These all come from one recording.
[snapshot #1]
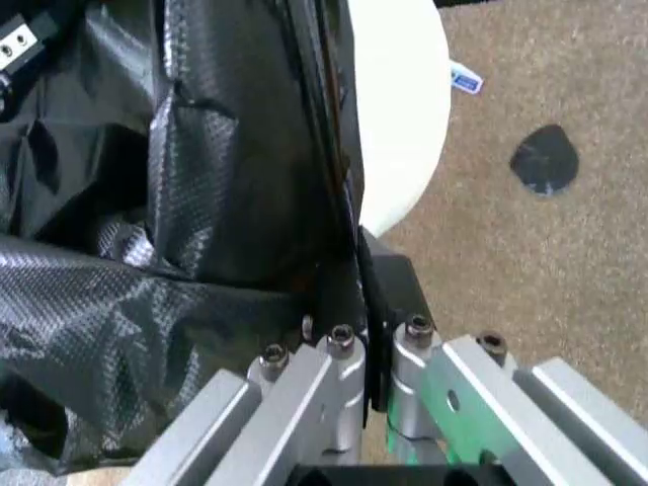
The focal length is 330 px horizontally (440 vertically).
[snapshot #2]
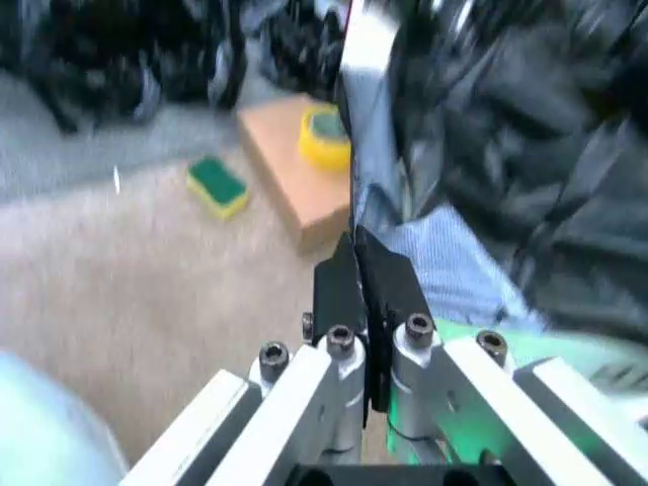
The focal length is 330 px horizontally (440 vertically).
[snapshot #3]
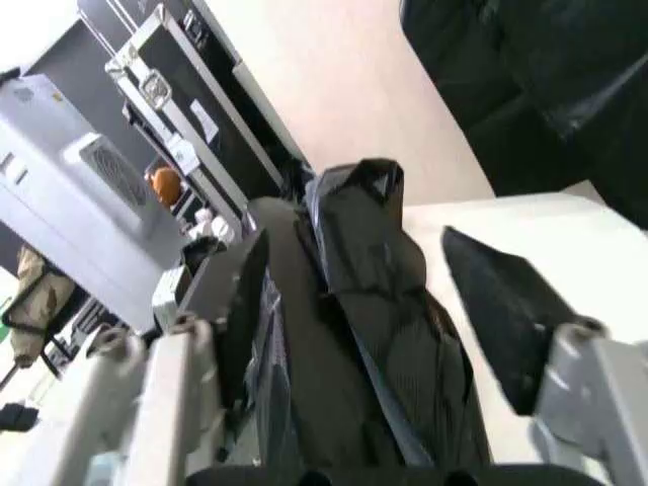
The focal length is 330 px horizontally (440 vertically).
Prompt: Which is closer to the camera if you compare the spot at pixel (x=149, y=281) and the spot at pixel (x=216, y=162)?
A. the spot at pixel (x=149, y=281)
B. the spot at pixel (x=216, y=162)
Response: B.

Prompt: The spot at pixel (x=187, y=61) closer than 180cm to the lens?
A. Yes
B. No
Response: A.

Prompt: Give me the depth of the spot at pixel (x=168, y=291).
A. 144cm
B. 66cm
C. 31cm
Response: C.

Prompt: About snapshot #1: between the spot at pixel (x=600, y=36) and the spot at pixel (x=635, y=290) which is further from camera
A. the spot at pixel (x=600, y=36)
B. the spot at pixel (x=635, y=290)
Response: A.

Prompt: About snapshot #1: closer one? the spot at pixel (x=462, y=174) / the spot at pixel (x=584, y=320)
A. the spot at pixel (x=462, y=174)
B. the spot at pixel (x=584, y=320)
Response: B.

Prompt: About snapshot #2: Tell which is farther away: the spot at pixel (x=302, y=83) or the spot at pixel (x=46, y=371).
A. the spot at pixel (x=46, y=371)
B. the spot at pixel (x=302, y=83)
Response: B.

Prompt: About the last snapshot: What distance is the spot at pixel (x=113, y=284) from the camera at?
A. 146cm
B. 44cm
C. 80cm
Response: A.

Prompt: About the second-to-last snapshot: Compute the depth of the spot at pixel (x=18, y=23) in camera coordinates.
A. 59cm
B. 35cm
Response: A.

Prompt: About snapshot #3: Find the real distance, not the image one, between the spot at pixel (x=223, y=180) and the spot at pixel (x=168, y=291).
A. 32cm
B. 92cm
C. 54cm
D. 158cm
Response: B.

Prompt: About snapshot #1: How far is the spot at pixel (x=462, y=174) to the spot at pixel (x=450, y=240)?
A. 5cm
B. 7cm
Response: B.

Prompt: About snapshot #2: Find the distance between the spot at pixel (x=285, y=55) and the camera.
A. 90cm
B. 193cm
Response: A.

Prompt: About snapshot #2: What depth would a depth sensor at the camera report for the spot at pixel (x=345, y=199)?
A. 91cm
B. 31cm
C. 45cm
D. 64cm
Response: D.

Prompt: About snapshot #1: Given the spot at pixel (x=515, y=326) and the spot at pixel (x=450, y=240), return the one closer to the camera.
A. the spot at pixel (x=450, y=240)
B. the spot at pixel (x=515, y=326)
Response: B.

